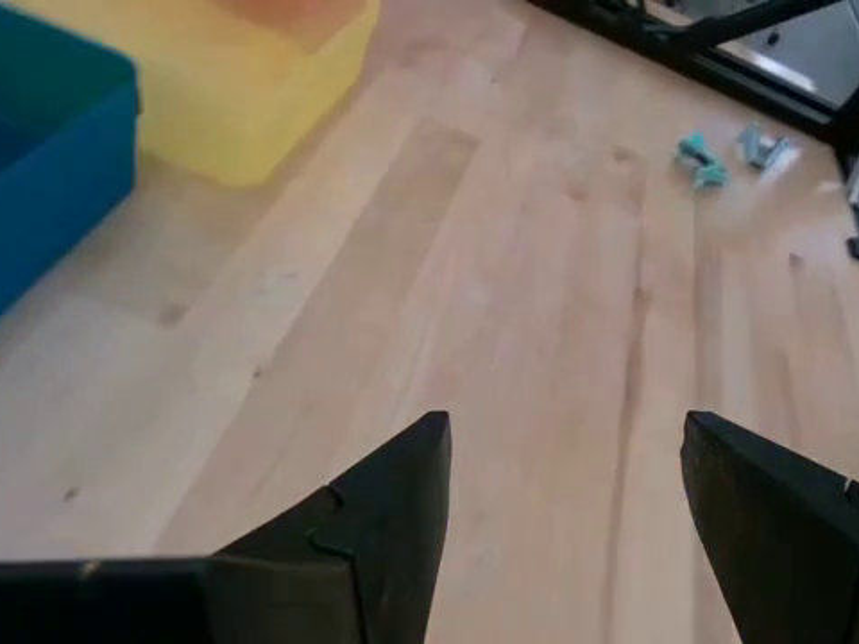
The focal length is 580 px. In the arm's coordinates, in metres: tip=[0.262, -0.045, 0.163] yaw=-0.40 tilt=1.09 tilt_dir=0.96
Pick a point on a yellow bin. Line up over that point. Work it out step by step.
Yellow bin: at (249, 63)
Where the gripper would land: (379, 630)
Offset right in the image: about -0.146 m
Offset up in the image: about 0.354 m
Image right, in the arm's axes = (cos(yaw), sin(yaw)) = (cos(-0.40), sin(-0.40)) = (0.921, -0.389)
Image up, in the arm's axes = (-sin(yaw), cos(yaw)) = (0.389, 0.921)
Move = offset right * image right + offset up * image up = -0.146 * (0.921, -0.389) + 0.354 * (0.389, 0.921) = (0.003, 0.383) m
New position = tip + move = (0.262, -0.045) + (0.003, 0.383) = (0.265, 0.338) m
Distance to move = sqrt(0.003^2 + 0.383^2) = 0.383 m
Lined up already (within 0.02 m)? 0.383 >= 0.02, so no
